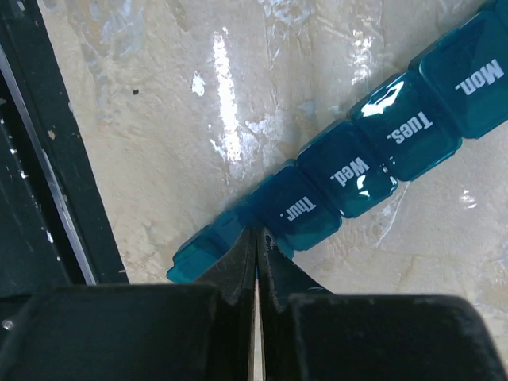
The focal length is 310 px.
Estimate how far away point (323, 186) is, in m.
0.138
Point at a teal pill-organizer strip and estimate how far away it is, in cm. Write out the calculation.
Pixel: (406, 127)
Edges: (328, 127), (383, 198)
Size in the image = sqrt((383 - 328)^2 + (198 - 127)^2) = 90 px
True size ≈ 3.9 cm
Depth = focal length * true size / size in the image = 310 * 3.9 / 90 = 13.4 cm
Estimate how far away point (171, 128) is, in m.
0.161
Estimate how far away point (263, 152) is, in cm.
16.0
